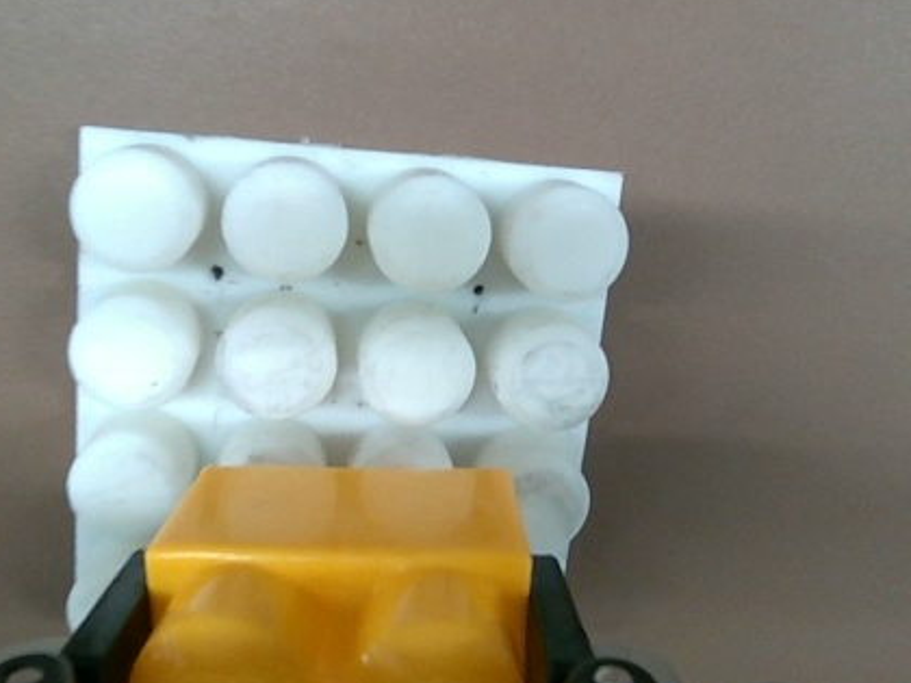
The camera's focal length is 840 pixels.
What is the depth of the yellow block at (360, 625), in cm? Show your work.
True span: about 5.8 cm
Edges: (157, 623), (524, 627)
Span in the image = sqrt((524 - 157)^2 + (627 - 623)^2) = 367 px
Depth = focal length * true span / span in the image = 840 * 5.8 / 367 = 13.3 cm
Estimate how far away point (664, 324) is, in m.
0.216
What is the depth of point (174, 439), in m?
0.190
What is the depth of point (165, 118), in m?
0.195
